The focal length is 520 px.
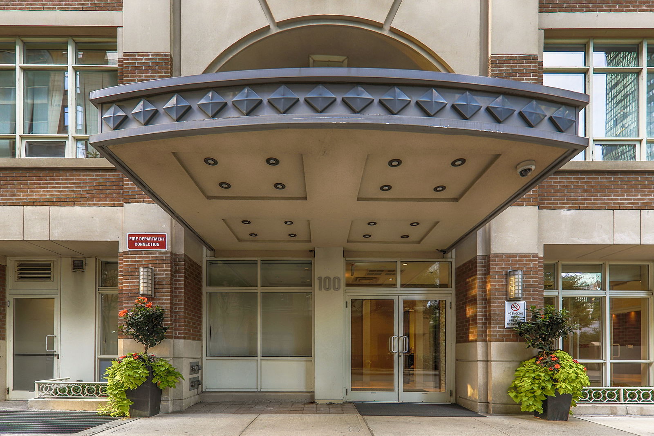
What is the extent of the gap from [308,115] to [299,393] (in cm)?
731

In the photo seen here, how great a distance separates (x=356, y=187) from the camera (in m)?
7.43

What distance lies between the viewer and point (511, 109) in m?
5.91

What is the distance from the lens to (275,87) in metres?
5.89

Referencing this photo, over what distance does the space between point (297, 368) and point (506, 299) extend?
4.60m

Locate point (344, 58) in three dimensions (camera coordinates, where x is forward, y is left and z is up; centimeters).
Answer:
(1105, -37, 338)

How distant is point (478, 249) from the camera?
32.8ft

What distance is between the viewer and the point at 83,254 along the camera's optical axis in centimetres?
1139

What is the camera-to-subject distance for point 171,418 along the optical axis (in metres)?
8.69

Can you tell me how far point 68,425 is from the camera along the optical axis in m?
8.14

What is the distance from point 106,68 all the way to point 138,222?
342 cm

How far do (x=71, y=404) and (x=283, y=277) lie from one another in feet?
15.6

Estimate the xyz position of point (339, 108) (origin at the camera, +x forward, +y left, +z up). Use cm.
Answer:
(579, -13, 122)

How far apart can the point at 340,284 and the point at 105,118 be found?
6233 mm

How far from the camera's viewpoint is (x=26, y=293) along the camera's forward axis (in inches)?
454

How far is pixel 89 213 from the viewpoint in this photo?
398 inches

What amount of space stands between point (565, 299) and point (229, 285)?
24.2 feet

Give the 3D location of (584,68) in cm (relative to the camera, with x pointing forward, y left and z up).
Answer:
(1066, -526, 304)
